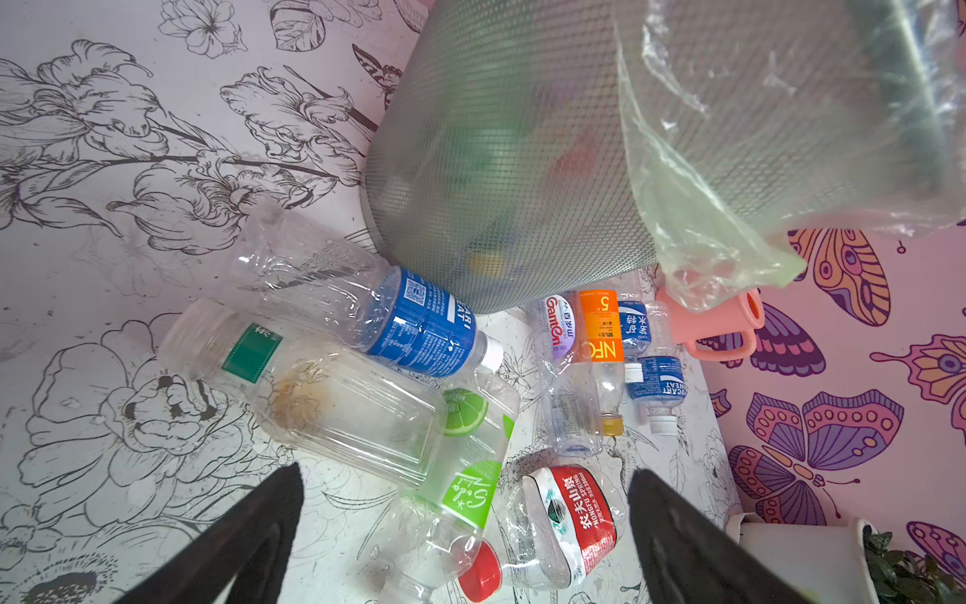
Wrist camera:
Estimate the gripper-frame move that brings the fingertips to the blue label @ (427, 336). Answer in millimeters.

Left: 28 millimeters, then down: 44 millimeters, then forward: 139 millimeters.

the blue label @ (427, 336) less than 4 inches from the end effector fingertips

No.

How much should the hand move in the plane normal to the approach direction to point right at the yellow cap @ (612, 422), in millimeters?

Right: 156 millimeters, then down: 189 millimeters.

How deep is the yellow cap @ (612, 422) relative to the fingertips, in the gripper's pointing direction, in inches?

Roughly 8.1 inches.

